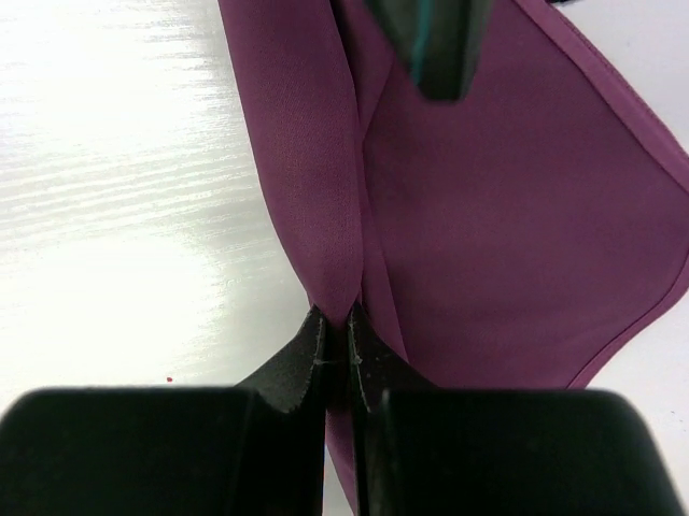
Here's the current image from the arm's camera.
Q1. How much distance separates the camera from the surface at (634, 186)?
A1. About 18 centimeters.

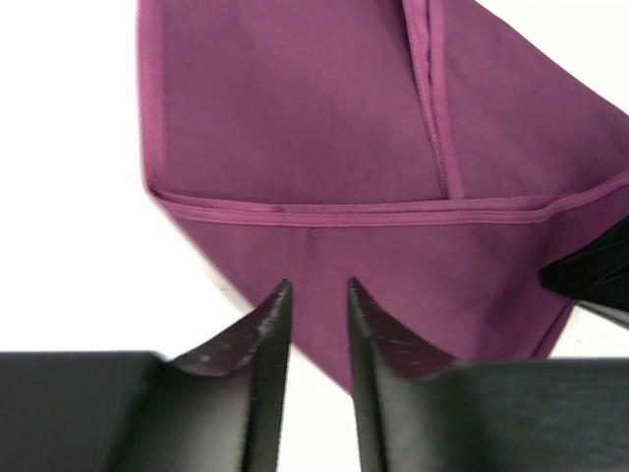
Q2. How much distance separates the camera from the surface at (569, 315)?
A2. About 23 centimeters.

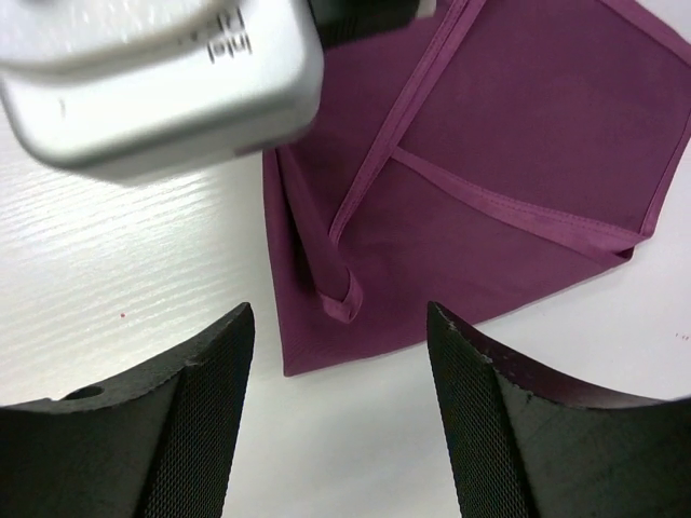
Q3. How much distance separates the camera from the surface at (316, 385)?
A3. About 24 centimeters.

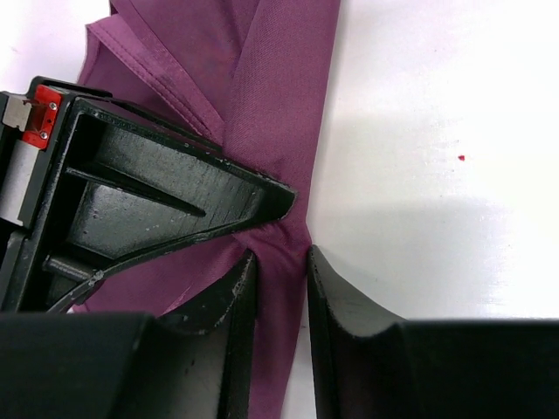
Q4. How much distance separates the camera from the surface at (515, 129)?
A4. About 11 centimeters.

